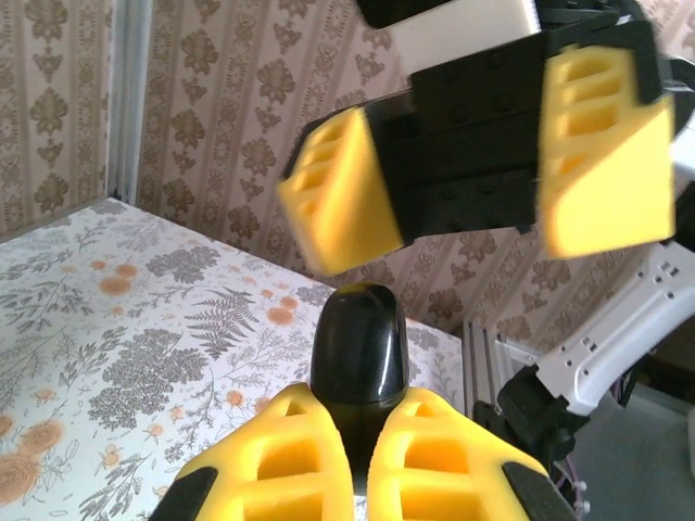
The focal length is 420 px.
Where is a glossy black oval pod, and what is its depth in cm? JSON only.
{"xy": [358, 380], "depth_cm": 8.3}
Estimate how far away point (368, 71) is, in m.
0.668
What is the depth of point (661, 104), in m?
0.092
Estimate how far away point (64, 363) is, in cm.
46.9
